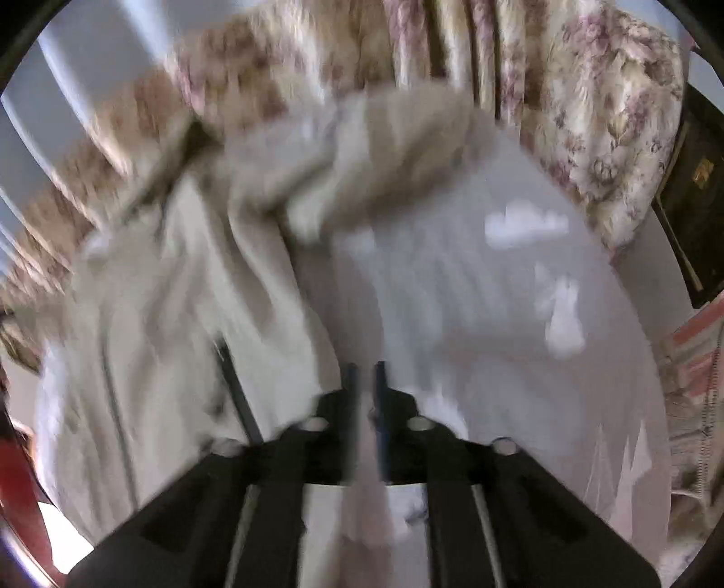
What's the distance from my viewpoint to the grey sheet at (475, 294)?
Looks like 17.1 centimeters.
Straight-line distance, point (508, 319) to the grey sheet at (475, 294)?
About 2.7 centimeters, straight-line.
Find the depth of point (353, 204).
22.2 centimeters, roughly.
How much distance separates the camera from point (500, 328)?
I'd estimate 15.6 centimeters.
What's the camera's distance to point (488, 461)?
6.2 centimeters from the camera.
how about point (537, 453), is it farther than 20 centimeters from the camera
no
